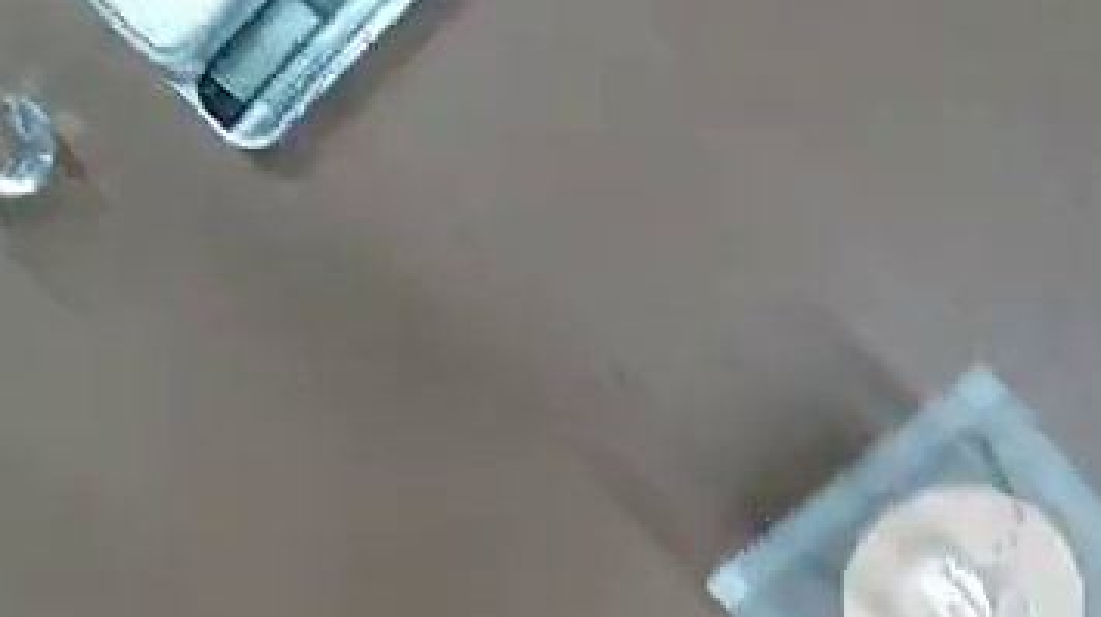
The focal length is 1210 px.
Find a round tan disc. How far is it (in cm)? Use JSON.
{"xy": [962, 587], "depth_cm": 41.7}
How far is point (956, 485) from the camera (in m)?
0.424
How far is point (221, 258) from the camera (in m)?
0.593
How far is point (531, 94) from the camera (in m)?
0.571
